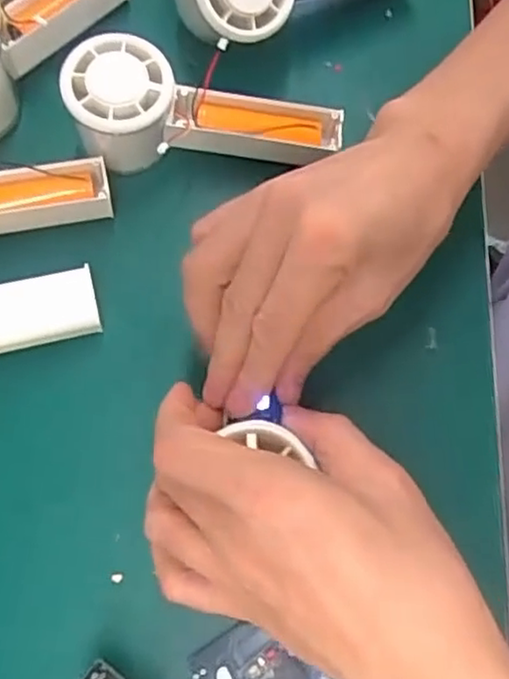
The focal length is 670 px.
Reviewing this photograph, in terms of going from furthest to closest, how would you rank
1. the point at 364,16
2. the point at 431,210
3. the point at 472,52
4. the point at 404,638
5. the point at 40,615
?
1. the point at 364,16
2. the point at 40,615
3. the point at 472,52
4. the point at 431,210
5. the point at 404,638

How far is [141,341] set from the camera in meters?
0.370

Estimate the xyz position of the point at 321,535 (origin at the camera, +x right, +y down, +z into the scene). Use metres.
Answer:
(0.022, 0.065, 0.230)

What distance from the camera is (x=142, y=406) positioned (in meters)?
0.373

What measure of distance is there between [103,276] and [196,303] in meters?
0.095

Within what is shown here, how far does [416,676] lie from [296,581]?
0.152 ft

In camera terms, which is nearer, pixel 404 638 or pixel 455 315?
pixel 404 638

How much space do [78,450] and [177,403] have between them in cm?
12.3

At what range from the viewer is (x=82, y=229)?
14.67 inches

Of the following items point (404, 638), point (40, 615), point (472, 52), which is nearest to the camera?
point (404, 638)

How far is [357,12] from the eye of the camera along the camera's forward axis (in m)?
0.406

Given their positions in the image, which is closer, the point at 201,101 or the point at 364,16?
the point at 201,101

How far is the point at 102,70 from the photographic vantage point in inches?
13.09

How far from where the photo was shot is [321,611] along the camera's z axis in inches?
9.21

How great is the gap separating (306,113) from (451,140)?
0.102m

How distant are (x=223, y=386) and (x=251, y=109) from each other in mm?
164

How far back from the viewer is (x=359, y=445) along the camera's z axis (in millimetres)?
280

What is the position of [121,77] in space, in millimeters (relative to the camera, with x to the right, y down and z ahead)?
(-69, -135, 332)

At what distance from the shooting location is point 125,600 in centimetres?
35.1

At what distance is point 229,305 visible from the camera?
0.945 ft

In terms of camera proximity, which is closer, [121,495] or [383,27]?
[121,495]

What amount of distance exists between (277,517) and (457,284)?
19.7cm

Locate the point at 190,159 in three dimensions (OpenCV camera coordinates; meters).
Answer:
(-0.037, -0.105, 0.379)
